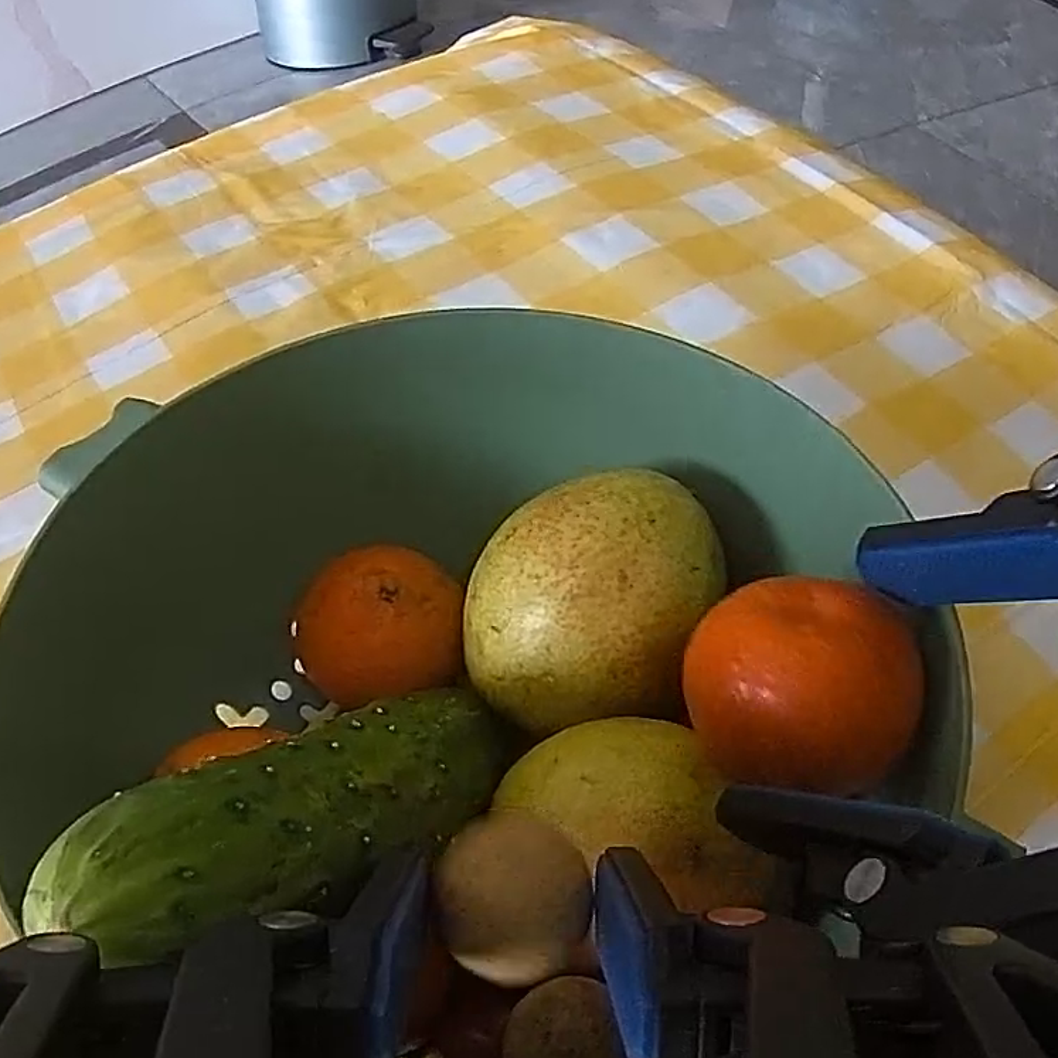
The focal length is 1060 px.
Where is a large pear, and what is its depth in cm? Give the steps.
Position in the image: (596, 599)
Edge pixels: (462, 621), (727, 581)
Size in the image = √((727 − 462)² + (621 − 581)²) = 268 px
Physical size ≈ 6.2 cm
Distance = focal length × physical size ÷ size in the image = 1060 × 6.2 ÷ 268 = 24.5 cm
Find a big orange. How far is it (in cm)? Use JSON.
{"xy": [802, 684], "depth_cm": 18.4}
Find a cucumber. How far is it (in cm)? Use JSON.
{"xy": [278, 826], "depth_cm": 15.2}
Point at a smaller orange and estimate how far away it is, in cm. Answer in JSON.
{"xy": [380, 623], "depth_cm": 25.8}
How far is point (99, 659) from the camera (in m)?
0.230
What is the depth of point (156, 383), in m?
0.369
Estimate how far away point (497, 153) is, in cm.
45.2
